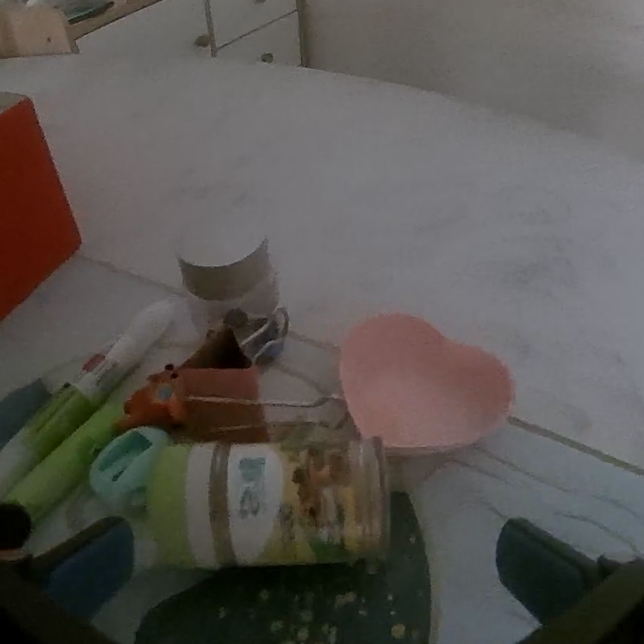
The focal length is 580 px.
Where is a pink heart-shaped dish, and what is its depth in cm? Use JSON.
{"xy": [424, 387], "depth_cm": 23.7}
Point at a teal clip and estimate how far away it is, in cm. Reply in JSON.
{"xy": [126, 465], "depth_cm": 21.9}
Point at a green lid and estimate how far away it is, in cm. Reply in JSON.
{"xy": [167, 506], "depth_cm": 18.5}
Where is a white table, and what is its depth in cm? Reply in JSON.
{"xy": [564, 232], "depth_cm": 32.4}
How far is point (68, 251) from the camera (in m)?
0.33
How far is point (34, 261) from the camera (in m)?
0.31
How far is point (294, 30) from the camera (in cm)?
104.6
